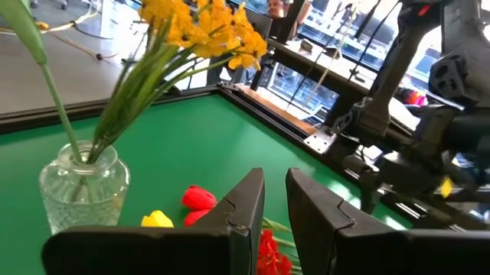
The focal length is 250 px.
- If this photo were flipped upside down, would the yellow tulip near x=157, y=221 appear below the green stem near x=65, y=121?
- No.
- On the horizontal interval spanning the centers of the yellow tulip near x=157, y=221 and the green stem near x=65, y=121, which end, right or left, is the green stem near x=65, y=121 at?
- Left.
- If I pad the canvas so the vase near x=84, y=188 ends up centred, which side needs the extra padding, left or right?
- Left.
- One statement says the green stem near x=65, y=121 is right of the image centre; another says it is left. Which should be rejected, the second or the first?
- The first.
